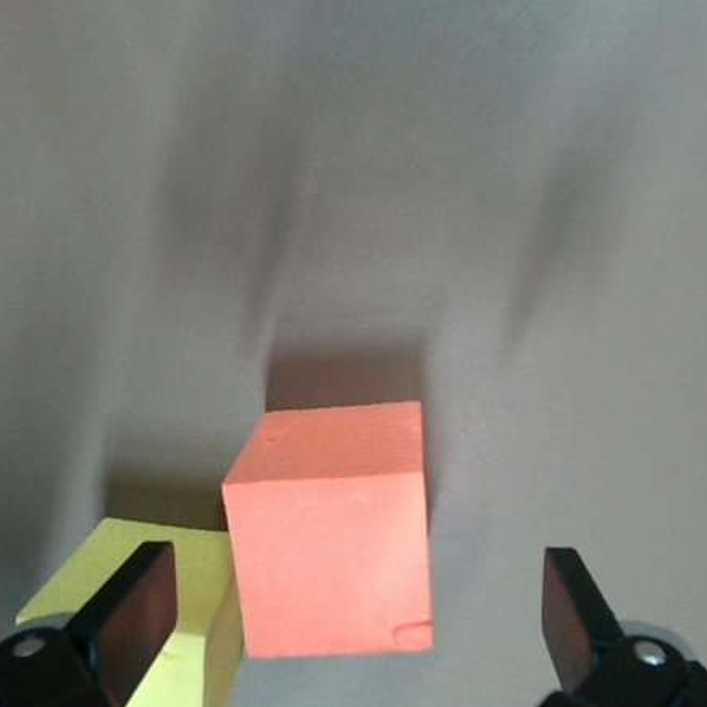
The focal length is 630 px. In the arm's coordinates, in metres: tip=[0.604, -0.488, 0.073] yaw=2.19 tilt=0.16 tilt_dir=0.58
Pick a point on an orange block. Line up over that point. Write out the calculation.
Orange block: at (330, 549)
Going straight down, the gripper lands at: (365, 544)
Offset right in the image ~ -0.010 m
Offset up in the image ~ -0.002 m
Image right, in the arm's axes = (cos(yaw), sin(yaw)) = (cos(2.19), sin(2.19)) = (-0.580, 0.814)
Image up, in the arm's axes = (-sin(yaw), cos(yaw)) = (-0.814, -0.580)
Move = offset right * image right + offset up * image up = -0.010 * (-0.580, 0.814) + (-0.002) * (-0.814, -0.580) = (0.007, -0.007) m
Goal = tip + move = (0.604, -0.488) + (0.007, -0.007) = (0.611, -0.495) m
Length of the move = sqrt(0.007**2 + (-0.007)**2) = 0.010 m
Lined up before the move (within 0.02 m)? 0.010 < 0.02, so yes
